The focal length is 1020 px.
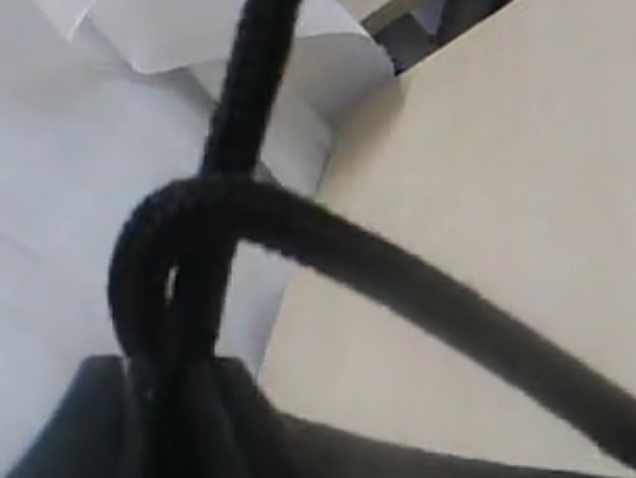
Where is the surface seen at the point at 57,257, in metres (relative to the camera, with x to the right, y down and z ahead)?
(-0.160, 0.012, 0.620)

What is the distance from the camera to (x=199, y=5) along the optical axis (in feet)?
2.57

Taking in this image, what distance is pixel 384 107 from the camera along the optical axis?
36.36 inches

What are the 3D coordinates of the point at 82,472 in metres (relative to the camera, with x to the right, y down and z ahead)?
(-0.020, 0.020, 0.086)

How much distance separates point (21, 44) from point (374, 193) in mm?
288

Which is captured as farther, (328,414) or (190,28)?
(190,28)

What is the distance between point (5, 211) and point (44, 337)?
83 mm

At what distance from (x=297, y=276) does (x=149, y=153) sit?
147 mm

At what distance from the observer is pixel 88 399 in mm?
100

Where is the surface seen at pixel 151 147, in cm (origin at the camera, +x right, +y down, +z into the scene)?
(-12.3, -6.8, 74.9)

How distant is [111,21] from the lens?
0.76m

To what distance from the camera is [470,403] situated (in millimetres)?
527

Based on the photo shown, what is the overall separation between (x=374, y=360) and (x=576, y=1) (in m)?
0.35

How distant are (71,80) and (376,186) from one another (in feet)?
0.82

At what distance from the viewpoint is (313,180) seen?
2.965ft

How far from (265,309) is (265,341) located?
0.096 feet

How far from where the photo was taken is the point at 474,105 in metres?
0.79

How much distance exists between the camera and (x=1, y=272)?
0.58 metres

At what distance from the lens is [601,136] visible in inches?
24.84

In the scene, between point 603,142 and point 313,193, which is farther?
point 313,193
